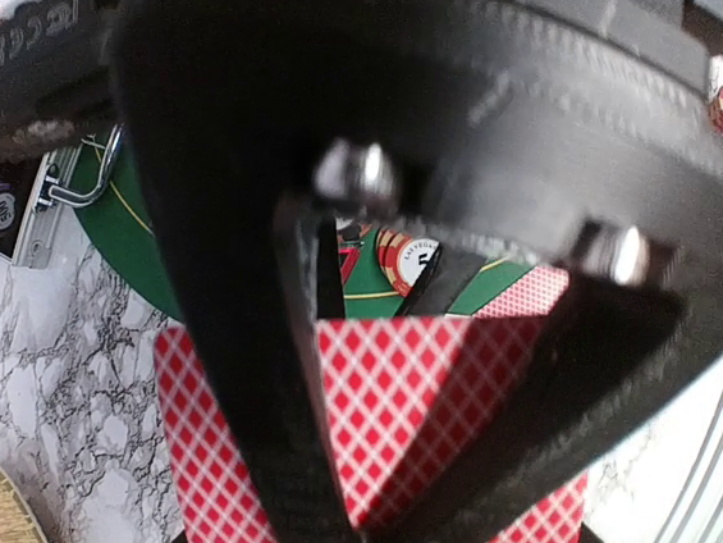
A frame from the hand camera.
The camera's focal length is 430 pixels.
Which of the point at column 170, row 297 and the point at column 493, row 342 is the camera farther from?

the point at column 170, row 297

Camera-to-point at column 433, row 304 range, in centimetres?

12.6 centimeters

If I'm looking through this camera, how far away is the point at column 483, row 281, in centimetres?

22.5 centimeters

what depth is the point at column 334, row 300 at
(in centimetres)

12.4 centimeters

